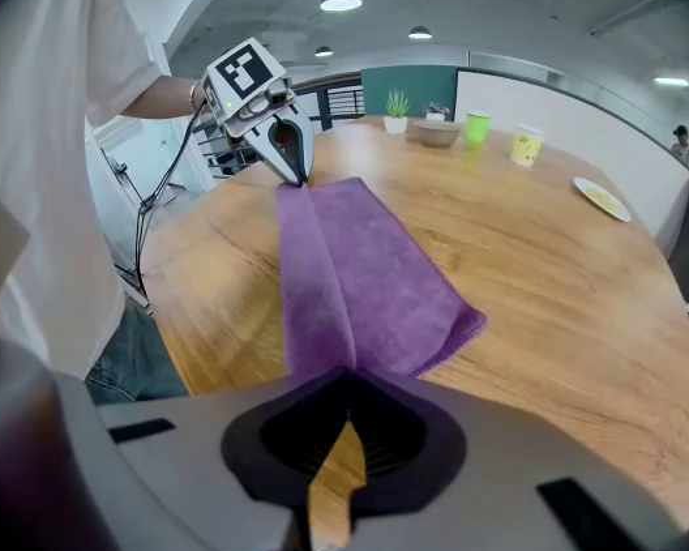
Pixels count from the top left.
Find the depth of the point at (292,188). (Unit: cm) approximately 27.5 cm
Find the depth of the point at (256,304). (Unit: cm) approximately 17.8 cm
Find the depth of the point at (415,152). (Unit: cm) approximately 37.3 cm
Find the depth of the point at (300,289). (Unit: cm) approximately 17.0 cm
Find the depth of the point at (191,289). (Unit: cm) approximately 20.8 cm
Find the depth of the point at (416,302). (Unit: cm) approximately 15.2 cm
Camera distance of the point at (396,323) in cm? approximately 14.8 cm
Let me check the distance from the point at (292,188) to the point at (396,323). (Unit: cm) approximately 24.1 cm
